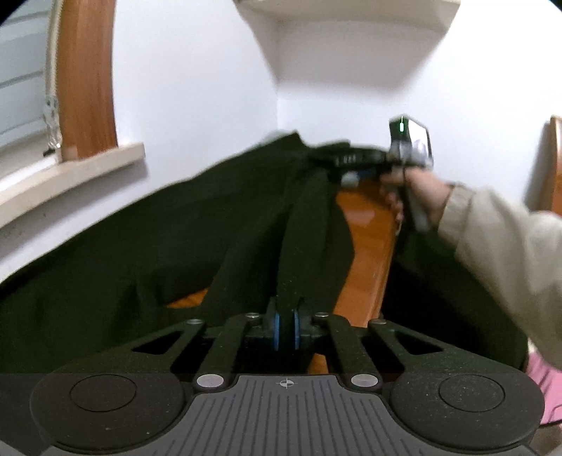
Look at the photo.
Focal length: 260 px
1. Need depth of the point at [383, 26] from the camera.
20.2 in
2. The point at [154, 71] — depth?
14.3 in
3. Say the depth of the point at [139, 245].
10.9 in
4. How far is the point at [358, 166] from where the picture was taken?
16.3 in
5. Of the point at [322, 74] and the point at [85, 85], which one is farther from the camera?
the point at [322, 74]
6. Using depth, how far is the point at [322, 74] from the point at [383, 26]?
9.7 in
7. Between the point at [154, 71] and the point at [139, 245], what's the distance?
13.0 in
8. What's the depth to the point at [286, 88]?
29.2 in
